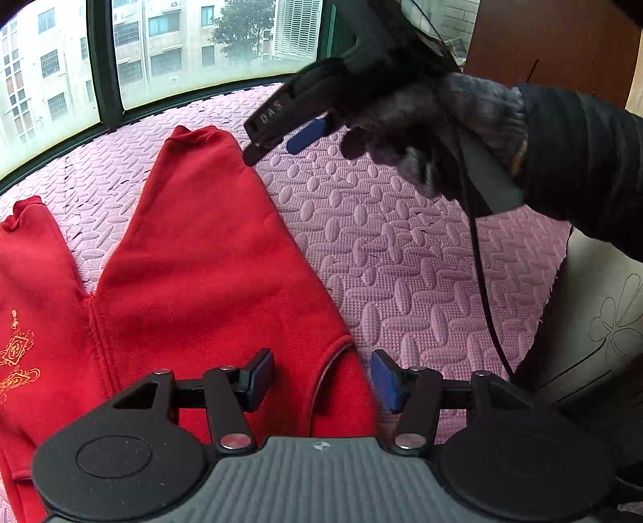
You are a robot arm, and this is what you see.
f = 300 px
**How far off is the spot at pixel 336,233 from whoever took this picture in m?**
0.269 m.

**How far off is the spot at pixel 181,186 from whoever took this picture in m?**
0.285 m.

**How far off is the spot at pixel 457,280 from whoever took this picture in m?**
0.242 m.

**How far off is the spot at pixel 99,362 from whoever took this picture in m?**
0.146 m.

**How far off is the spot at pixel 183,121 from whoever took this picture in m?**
0.448 m.

